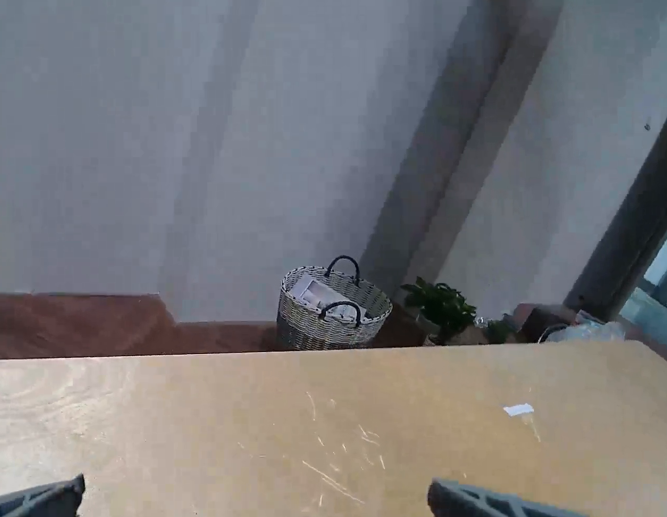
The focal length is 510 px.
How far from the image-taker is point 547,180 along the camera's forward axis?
8.695ft

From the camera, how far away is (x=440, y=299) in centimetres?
226.9

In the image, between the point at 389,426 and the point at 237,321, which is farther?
the point at 237,321

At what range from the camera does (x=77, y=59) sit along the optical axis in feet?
4.587

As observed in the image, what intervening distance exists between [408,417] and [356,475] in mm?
98

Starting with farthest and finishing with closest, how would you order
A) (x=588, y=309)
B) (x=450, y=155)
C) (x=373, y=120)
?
(x=588, y=309) → (x=450, y=155) → (x=373, y=120)

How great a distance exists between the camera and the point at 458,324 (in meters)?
2.223

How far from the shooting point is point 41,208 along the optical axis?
1511 millimetres

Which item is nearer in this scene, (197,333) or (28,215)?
(28,215)

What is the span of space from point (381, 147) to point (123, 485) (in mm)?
2054

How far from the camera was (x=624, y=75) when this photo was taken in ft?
8.479

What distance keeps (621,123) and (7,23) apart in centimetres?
307.7

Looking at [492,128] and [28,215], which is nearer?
[28,215]

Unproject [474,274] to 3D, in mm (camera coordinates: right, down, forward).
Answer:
(729, 70, 2694)

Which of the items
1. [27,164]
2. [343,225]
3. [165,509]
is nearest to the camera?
[165,509]

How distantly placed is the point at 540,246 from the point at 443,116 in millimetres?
1069

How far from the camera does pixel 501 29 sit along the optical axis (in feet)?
7.399

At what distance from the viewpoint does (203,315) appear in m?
1.847

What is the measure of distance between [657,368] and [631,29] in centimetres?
227.4

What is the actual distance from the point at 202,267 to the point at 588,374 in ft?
4.520

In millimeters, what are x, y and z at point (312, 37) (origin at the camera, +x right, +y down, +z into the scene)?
(-57, -678, 1614)

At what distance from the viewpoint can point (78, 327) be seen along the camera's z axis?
1.531 metres

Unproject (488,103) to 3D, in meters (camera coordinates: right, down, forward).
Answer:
(0.691, -0.691, 2.383)
